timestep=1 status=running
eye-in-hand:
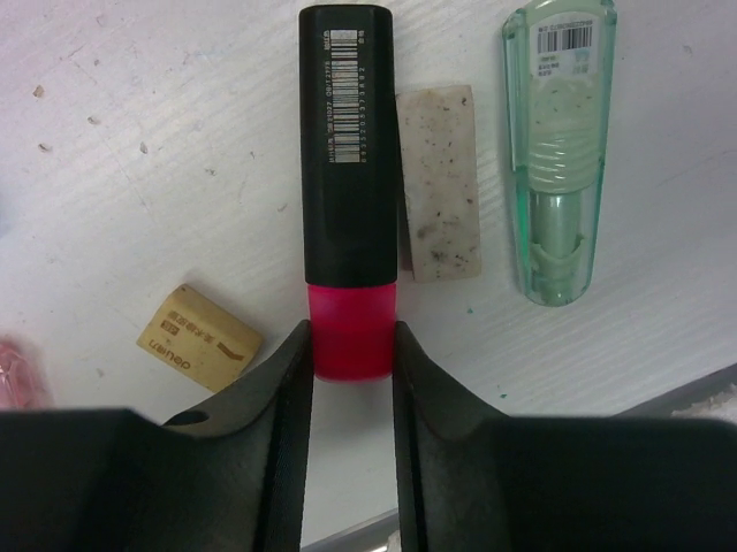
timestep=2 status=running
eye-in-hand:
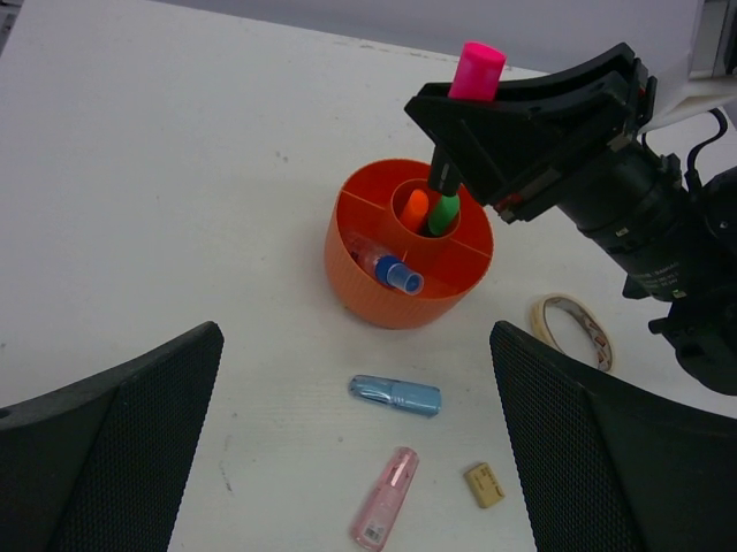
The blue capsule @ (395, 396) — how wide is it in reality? 25 mm.
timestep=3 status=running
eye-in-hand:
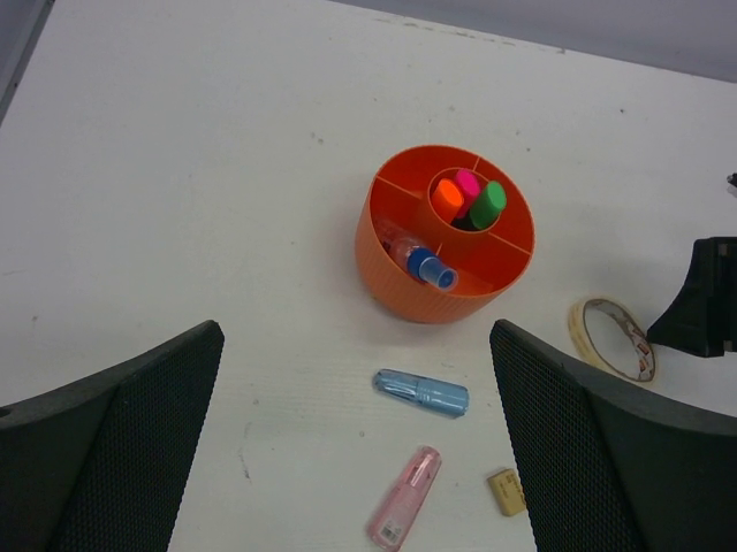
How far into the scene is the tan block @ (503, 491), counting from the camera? 374 mm.
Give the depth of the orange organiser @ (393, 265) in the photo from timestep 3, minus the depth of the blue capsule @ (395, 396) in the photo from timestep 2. -62 mm.
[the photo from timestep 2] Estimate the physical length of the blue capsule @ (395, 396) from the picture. 87 mm.
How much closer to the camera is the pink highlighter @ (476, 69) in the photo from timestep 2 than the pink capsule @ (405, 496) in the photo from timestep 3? 103 mm.
